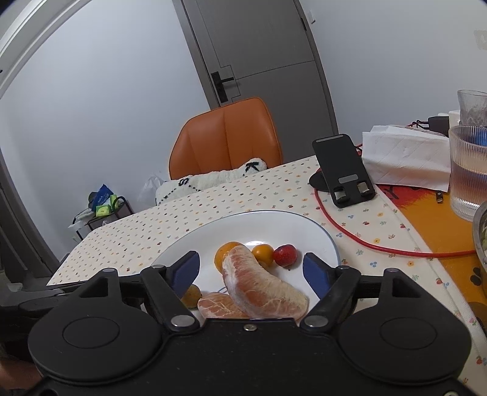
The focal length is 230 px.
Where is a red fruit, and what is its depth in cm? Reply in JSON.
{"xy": [285, 256], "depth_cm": 21.4}
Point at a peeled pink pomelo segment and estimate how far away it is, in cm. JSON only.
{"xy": [261, 295], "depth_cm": 13.9}
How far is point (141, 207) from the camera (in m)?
1.86
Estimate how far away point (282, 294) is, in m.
0.14
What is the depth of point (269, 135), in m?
0.65
